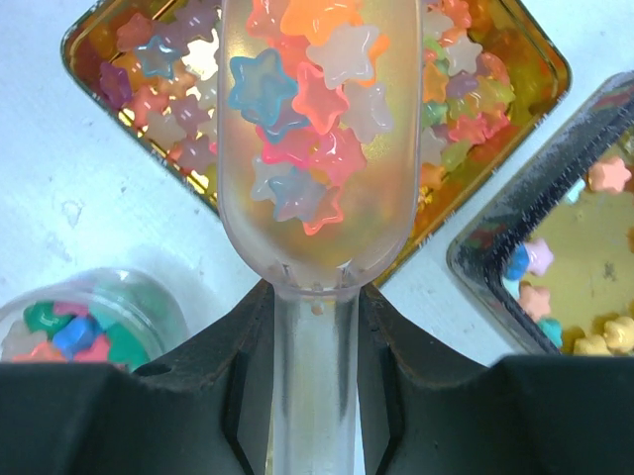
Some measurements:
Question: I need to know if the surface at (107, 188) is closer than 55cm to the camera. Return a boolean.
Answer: True

